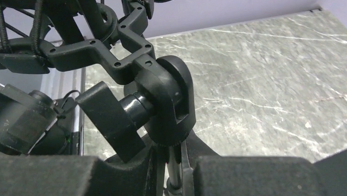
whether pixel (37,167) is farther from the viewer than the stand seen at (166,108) No.
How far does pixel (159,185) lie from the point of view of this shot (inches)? 4.1 in.
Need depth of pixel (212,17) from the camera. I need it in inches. 22.5 in.
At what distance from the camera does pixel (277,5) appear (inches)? 23.2 in.
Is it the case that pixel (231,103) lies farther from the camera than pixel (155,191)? Yes.
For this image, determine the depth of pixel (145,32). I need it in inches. 22.0 in.
